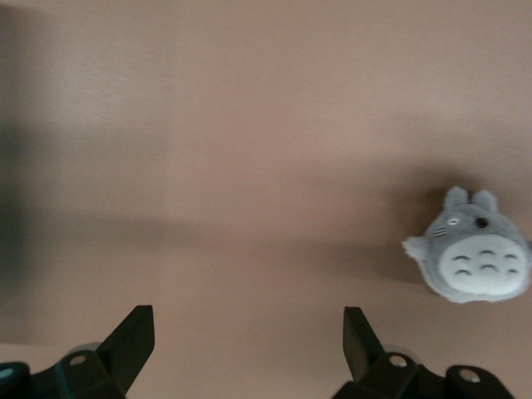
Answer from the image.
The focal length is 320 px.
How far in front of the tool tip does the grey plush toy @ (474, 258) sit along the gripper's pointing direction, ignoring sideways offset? 120mm
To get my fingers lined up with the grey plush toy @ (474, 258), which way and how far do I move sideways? right by 192mm
